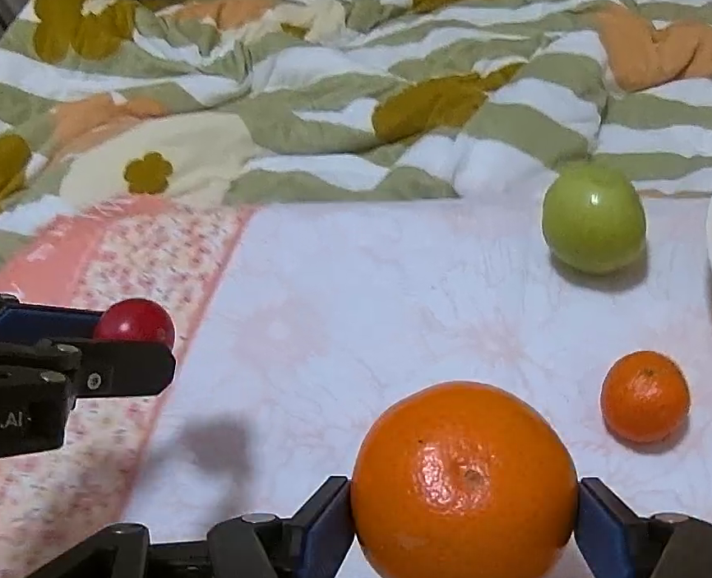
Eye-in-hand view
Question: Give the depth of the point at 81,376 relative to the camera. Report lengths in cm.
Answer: Roughly 16.0 centimeters from the viewpoint.

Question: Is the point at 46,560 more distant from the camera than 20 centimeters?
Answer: yes

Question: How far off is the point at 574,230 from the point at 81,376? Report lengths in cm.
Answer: Roughly 21.4 centimeters in a straight line.

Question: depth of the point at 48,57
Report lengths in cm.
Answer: It's roughly 100.5 centimeters from the lens.

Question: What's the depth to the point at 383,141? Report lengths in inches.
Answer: Somewhere near 29.2 inches.

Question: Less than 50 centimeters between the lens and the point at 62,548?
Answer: yes

